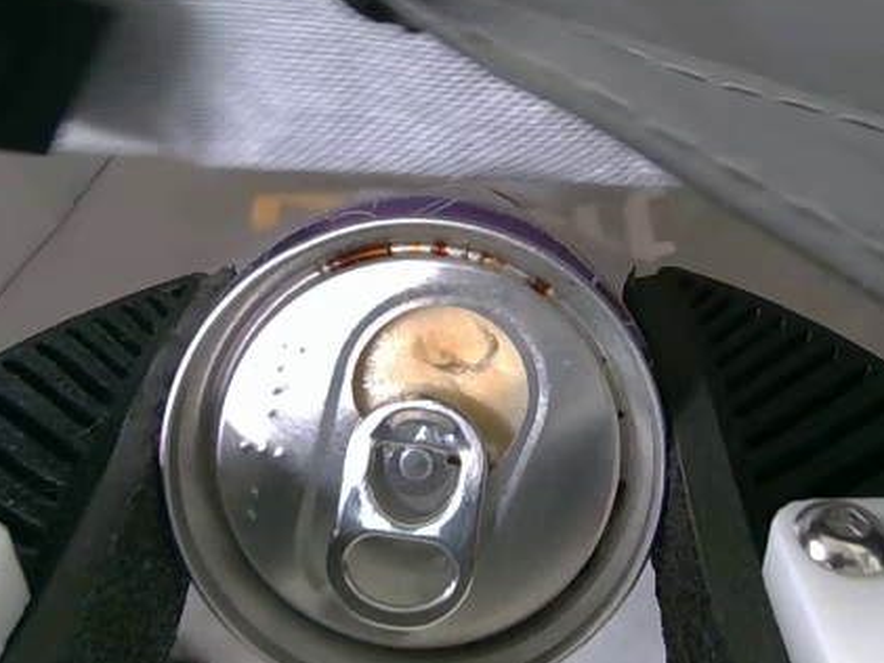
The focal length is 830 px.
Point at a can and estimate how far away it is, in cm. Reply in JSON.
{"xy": [416, 445], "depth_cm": 8.9}
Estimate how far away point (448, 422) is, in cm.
8.9
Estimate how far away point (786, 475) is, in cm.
7.7
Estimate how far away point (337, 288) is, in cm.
9.3
